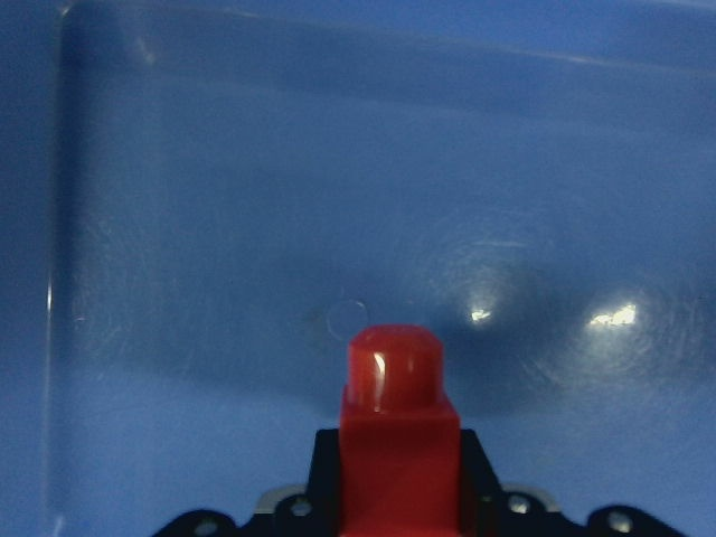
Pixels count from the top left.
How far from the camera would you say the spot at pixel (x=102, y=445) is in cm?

approximately 20.4 cm

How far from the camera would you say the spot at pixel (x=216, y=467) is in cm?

approximately 20.8 cm

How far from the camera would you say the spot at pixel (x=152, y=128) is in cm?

approximately 19.1 cm

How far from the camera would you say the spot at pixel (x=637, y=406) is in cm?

approximately 21.5 cm

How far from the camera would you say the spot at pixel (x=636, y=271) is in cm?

approximately 20.8 cm

